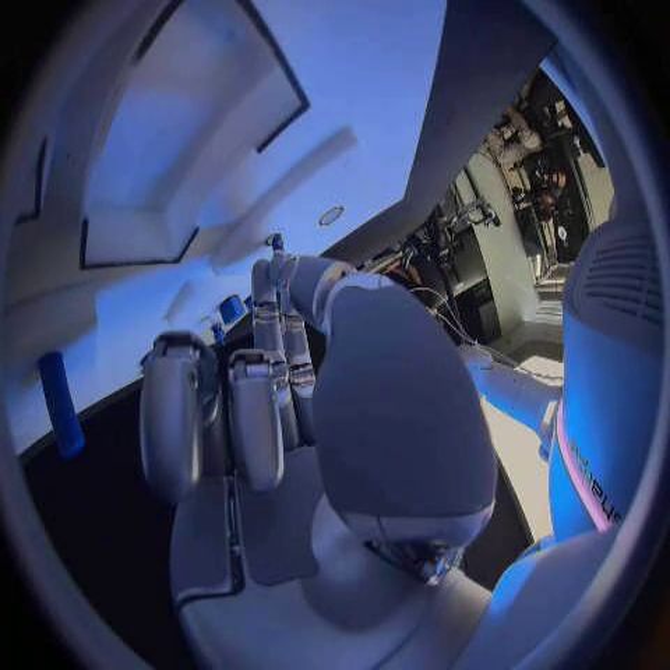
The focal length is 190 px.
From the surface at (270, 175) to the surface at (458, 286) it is 149.9 centimetres.
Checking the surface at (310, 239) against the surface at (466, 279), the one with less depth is the surface at (310, 239).
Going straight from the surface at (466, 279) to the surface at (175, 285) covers 156.8 centimetres.
